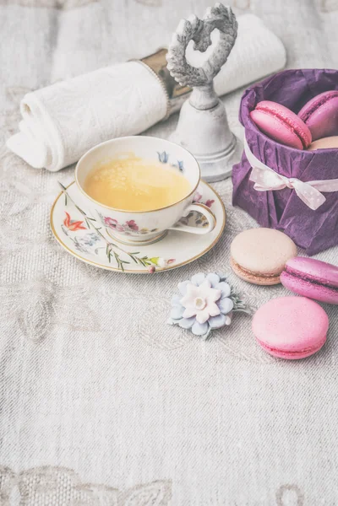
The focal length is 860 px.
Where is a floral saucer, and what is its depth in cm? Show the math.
Position in the image: (135, 255)
Edges: (52, 232), (218, 239)
Span in the image = √((218 − 52)² + (239 − 232)²) = 166 px
Physical span ≈ 11.1 cm
Depth = focal length × physical span / span in the image = 860 × 11.1 / 166 = 57.5 cm
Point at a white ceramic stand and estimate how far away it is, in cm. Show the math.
Position in the image: (204, 98)
Edges: (207, 10), (210, 180)
Span in the image = √((210 − 207)² + (180 − 10)²) = 170 px
Physical span ≈ 12.6 cm
Depth = focal length × physical span / span in the image = 860 × 12.6 / 170 = 63.7 cm
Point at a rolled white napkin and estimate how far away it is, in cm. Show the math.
Position in the image: (123, 100)
Edges: (7, 143), (280, 42)
Span in the image = √((280 − 7)² + (143 − 42)²) = 291 px
Physical span ≈ 22.5 cm
Depth = focal length × physical span / span in the image = 860 × 22.5 / 291 = 66.5 cm
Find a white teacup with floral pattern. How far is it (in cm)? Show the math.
Position in the image: (144, 218)
Edges: (82, 158), (214, 227)
Span in the image = √((214 − 82)² + (227 − 158)²) = 149 px
Physical span ≈ 9.9 cm
Depth = focal length × physical span / span in the image = 860 × 9.9 / 149 = 57.1 cm
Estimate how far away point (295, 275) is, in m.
0.535
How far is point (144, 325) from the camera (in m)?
0.535
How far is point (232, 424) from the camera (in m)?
0.488
